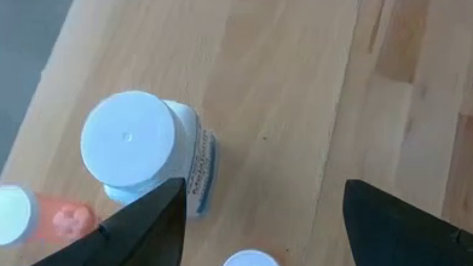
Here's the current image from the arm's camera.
Prompt: If I put my fingers on the right side of the white jar at x=138, y=145, from the camera's view, are they between the white jar at x=138, y=145 and the pink vial at x=29, y=217?
(a) no
(b) yes
Response: (a) no

Prompt: Viewing this image upside down (turned, not mirrored), which side of the white jar at x=138, y=145 is the pink vial at x=29, y=217 on, right or left?
(a) right
(b) left
Response: (a) right

